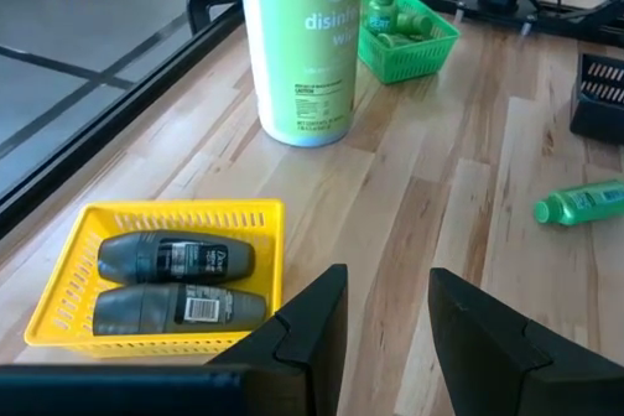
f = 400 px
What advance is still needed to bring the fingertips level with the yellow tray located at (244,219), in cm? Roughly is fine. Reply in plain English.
In the gripper's forward direction, the gap from the tips to the yellow tray located at (244,219) measures 21cm.
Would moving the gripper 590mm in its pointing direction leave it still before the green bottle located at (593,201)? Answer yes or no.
No
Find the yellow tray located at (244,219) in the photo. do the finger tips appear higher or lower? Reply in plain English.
In the photo, the finger tips appear lower than the yellow tray located at (244,219).
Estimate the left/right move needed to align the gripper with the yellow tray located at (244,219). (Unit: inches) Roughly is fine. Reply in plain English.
The left/right displacement of the yellow tray located at (244,219) relative to the tool tip is 4in left.
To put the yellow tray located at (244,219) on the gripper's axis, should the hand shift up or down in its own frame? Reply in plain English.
In gripper coordinates, pointing straight at the yellow tray located at (244,219) requires the gripper to move down.
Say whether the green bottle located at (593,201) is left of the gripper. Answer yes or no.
No
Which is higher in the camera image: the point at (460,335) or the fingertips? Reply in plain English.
In the camera image, the fingertips appear higher than the point at (460,335).
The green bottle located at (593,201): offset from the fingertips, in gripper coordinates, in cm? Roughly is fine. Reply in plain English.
In the end effector's own frame, reaching the green bottle located at (593,201) takes a move of 21cm right, 5cm down and 26cm forward.
